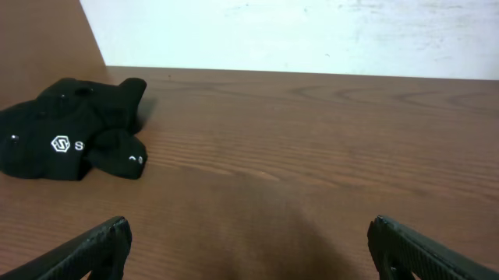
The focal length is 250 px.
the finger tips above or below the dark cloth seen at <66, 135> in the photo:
below
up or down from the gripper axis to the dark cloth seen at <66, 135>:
down
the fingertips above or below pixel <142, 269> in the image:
above
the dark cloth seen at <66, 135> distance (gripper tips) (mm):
350
